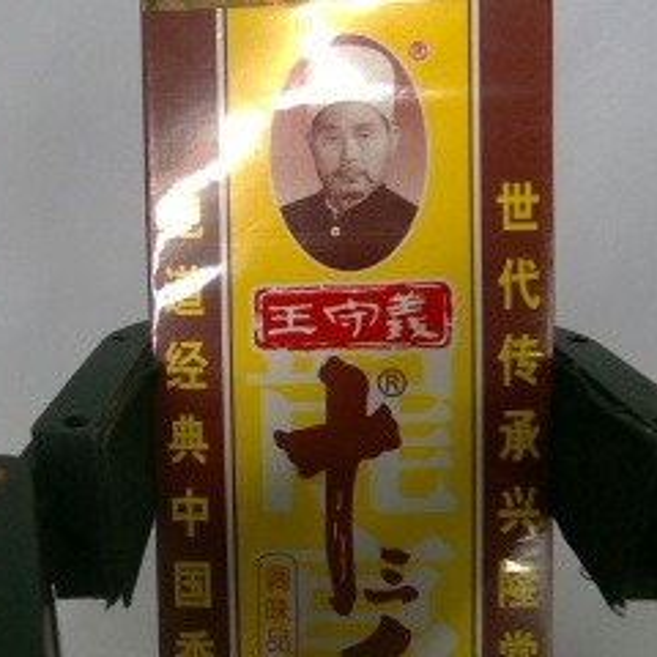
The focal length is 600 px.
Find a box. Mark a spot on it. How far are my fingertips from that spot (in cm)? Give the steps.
Where the fingertips would meet: pixel (333, 367), depth ≈ 11.4 cm
Box: pixel (349, 116), depth ≈ 7.7 cm
Forward = object depth − fingertip depth = 7.7 − 11.4 = -3.7 cm
Right of the fingertips ≈ -0.1 cm
Down from the fingertips ≈ -3.5 cm
Distance = √(forward² + right² + down²) = √((-3.7)² + (-0.1)² + (-3.5)²) = 5.1 cm
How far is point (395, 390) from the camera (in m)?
0.078
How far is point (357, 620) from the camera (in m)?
0.080
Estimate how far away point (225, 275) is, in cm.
7.9
